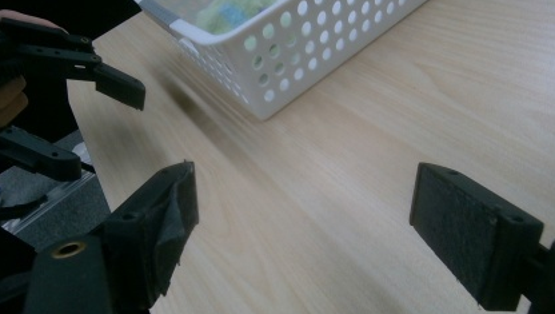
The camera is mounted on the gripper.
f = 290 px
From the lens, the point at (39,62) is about 8 inches away.
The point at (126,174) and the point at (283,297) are 7 inches apart.
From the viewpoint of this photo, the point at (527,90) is 7 inches away.
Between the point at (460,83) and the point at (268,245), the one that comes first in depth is the point at (268,245).
